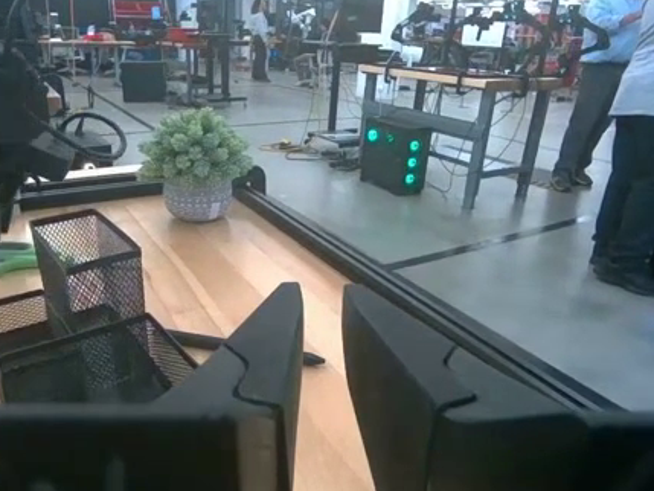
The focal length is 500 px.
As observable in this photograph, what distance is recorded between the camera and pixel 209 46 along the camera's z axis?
4532 millimetres

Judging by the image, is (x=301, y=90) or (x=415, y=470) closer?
(x=415, y=470)

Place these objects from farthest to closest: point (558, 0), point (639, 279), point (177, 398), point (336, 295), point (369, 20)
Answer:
1. point (369, 20)
2. point (558, 0)
3. point (639, 279)
4. point (336, 295)
5. point (177, 398)

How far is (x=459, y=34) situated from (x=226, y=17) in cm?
234.1

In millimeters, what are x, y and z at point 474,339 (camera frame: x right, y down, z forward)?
(121, 78, 427)

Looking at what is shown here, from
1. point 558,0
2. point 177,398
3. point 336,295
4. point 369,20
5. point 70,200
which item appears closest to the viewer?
point 177,398

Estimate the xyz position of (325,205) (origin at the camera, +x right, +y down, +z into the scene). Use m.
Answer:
(-0.025, -0.297, 3.615)

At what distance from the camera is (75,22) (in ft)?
13.16

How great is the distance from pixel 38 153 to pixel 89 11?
14.698ft

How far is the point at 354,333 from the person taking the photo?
0.09 meters

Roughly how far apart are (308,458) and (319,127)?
15.745 feet

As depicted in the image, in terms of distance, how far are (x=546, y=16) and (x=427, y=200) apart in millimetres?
1379

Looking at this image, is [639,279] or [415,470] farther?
[639,279]

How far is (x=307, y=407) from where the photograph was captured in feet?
1.17

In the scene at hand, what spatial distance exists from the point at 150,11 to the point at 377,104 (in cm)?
223.7

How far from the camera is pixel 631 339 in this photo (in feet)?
7.43

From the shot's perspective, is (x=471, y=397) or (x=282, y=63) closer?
(x=471, y=397)

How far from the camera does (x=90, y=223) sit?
36.8cm

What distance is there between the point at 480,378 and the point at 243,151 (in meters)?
0.62

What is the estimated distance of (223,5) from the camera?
4.39 meters

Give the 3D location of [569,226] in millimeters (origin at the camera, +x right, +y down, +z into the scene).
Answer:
(1600, -130, 3472)

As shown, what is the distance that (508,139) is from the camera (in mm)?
4341

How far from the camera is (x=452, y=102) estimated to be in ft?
13.76
